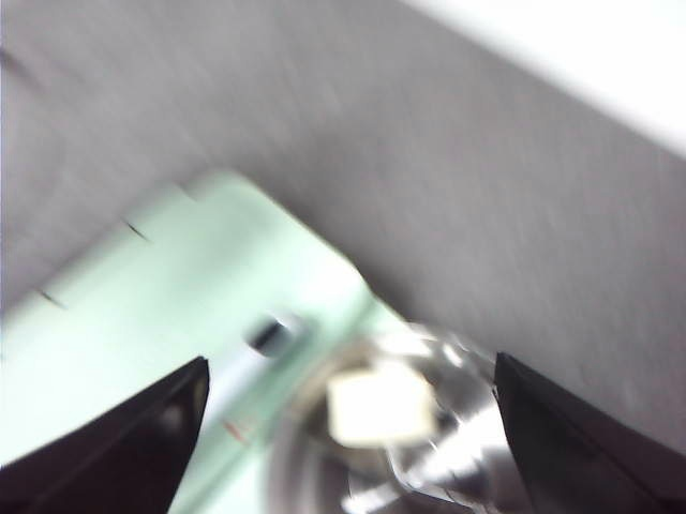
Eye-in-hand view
In camera coordinates, the point at (530,206) has a depth of 496 mm.
Between the point at (649,273) and the point at (251,285), the nearer to the camera turns out to be the point at (251,285).
The depth at the point at (382,393) is 280 mm.
The direct distance between the point at (382,393) and the point at (152,141) works out to 393 mm.
The camera is separated from the point at (367,26) by 616 mm.
Relative to the camera, the point at (179,426) sits at a depth of 104 mm.
The range from the camera to the point at (152,141) is 523 mm.
Taking depth into account, the point at (251,285) and the point at (530,206) are 303 mm apart.
